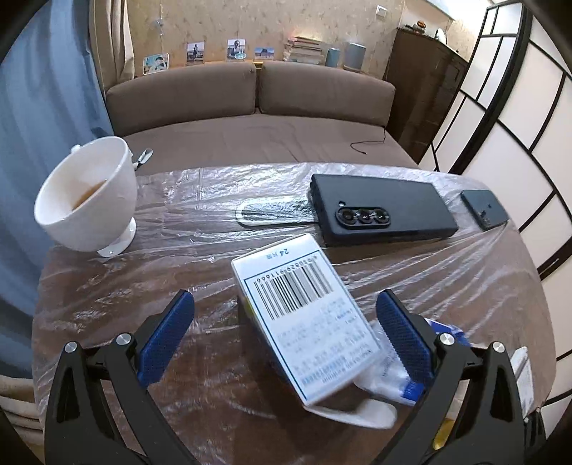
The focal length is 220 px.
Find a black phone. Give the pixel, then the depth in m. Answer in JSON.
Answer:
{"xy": [383, 211], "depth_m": 0.173}

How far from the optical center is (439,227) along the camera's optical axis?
17.7 centimetres

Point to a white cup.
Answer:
(89, 200)

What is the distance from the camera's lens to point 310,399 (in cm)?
7.0

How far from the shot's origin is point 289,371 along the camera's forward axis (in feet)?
0.25

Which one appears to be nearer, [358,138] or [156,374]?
[156,374]

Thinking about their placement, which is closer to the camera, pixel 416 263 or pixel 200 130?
pixel 416 263

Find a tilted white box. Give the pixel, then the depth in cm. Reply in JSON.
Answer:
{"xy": [304, 322], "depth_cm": 9.0}

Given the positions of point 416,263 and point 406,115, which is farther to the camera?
point 406,115

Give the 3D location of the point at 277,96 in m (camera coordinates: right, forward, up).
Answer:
(-0.040, 1.132, 0.818)

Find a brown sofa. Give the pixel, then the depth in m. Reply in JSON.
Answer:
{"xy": [250, 93], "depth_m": 1.092}

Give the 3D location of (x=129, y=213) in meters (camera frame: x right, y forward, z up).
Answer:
(-0.107, 0.126, 0.014)

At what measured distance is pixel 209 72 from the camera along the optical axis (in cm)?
92.1

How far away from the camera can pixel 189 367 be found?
106 mm

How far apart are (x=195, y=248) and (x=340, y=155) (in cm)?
105.5

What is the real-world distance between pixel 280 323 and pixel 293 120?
1347mm

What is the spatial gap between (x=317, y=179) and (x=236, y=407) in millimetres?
183

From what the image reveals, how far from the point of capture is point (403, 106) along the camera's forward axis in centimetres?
126.9

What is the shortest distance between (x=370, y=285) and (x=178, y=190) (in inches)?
7.21

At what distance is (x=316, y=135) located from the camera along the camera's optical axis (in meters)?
1.14

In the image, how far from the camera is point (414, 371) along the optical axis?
62 millimetres
